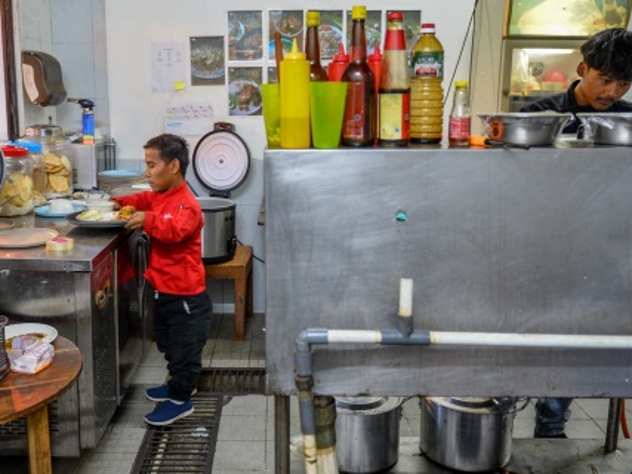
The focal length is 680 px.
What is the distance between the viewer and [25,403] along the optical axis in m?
1.94

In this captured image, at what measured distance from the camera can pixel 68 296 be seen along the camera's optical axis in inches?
111

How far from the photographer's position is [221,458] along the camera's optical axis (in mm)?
3156

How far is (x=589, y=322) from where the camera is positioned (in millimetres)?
1716

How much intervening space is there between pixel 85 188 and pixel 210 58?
1.30 metres

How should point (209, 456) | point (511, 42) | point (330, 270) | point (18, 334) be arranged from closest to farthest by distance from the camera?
1. point (330, 270)
2. point (18, 334)
3. point (209, 456)
4. point (511, 42)

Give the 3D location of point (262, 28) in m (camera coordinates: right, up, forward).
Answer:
(-0.38, 1.46, 4.75)

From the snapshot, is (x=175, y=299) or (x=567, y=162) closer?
(x=567, y=162)

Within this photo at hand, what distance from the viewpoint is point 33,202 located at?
367 centimetres

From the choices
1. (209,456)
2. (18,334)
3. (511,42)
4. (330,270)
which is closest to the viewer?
(330,270)

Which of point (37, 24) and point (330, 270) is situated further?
point (37, 24)

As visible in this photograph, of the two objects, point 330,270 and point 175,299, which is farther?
point 175,299

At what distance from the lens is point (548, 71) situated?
165 inches

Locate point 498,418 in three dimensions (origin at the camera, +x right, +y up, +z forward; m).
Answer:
(0.59, -0.59, 2.27)

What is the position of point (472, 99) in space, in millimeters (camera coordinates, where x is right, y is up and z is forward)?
(1043, 916, 4642)

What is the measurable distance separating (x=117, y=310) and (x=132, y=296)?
386mm

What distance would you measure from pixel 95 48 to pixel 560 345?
4.23 m

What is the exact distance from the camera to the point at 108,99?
16.1 feet

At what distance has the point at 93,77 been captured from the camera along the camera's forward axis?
489 centimetres

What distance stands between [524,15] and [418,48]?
104 inches

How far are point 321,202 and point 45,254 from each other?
1.70 m

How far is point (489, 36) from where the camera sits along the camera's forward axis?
14.5 ft

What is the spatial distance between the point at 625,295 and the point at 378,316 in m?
0.60
